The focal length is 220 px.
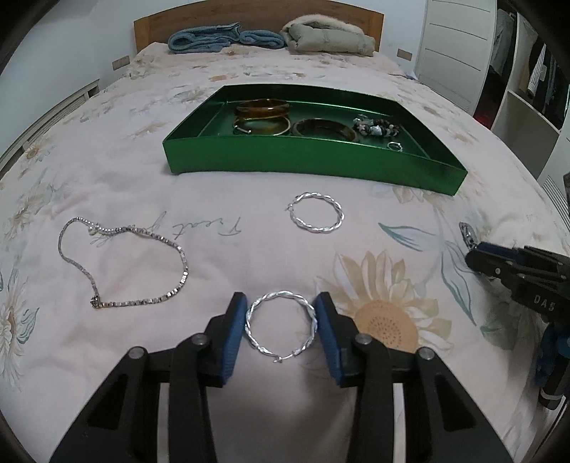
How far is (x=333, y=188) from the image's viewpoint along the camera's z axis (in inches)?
6.71

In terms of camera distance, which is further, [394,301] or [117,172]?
[117,172]

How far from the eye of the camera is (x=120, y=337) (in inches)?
3.72

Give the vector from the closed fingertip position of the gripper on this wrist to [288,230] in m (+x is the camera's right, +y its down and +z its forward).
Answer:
(0.004, -0.041, 0.014)

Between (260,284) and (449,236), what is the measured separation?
0.160 metres

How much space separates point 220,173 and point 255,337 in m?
0.137

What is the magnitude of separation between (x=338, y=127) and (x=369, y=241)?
6.35 inches

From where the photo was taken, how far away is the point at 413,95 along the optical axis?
485 millimetres

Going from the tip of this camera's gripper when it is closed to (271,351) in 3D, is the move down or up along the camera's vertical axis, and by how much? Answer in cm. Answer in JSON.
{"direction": "down", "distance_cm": 2.1}

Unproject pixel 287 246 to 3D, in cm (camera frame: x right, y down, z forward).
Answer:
(0.3, 0.4, 13.7)

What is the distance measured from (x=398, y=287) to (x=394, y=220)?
58 millimetres

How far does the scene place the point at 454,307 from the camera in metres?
0.111

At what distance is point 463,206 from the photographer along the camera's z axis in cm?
17.4

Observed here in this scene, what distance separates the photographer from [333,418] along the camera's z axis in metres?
0.077

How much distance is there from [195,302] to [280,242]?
0.064m

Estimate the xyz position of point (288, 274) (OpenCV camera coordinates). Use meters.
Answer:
(0.004, 0.020, 0.125)

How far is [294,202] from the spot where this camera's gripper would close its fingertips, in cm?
6.9

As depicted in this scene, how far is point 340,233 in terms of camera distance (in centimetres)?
14.4

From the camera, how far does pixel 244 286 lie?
12.0 cm

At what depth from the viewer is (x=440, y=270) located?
5.05 inches

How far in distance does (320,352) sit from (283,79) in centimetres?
53.8

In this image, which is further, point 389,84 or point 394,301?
point 389,84

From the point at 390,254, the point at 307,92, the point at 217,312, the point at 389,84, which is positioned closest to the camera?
the point at 217,312

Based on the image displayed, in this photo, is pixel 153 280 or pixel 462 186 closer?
pixel 153 280

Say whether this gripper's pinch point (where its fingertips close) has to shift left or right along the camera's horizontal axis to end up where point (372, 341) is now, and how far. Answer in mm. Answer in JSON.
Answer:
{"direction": "right", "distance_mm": 35}

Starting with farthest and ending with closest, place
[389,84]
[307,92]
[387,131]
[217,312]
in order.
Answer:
[389,84], [307,92], [387,131], [217,312]

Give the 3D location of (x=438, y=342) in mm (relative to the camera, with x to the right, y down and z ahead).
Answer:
(96, 63, 98)
